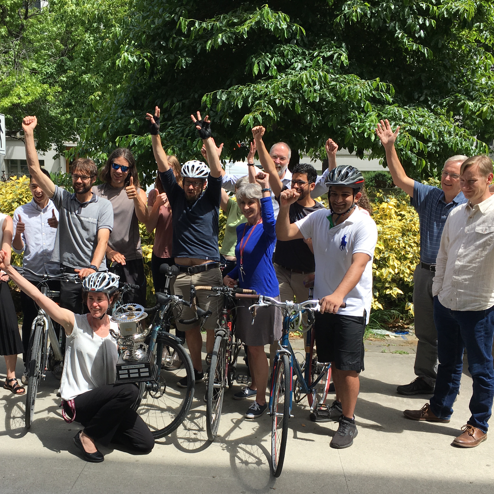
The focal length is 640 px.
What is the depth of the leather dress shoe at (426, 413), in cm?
448.1
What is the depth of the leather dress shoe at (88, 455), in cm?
389.3
